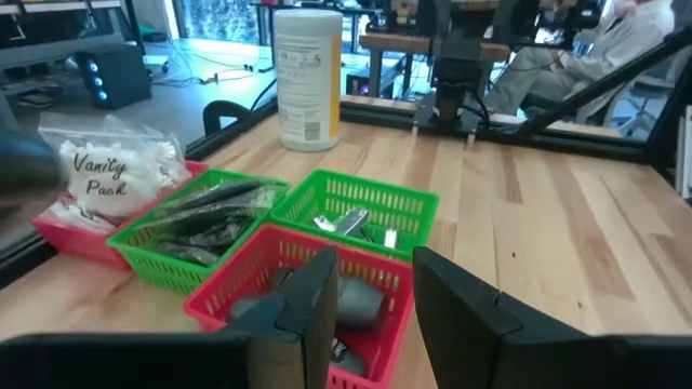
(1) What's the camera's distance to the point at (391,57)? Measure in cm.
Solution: Roughly 295 cm from the viewpoint.
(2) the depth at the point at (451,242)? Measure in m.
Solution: About 0.41 m.
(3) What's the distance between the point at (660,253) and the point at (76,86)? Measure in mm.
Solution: Roughly 4548 mm in a straight line.
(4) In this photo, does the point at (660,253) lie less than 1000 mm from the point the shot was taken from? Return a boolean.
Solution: true
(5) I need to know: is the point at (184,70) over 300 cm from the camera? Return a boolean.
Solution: true
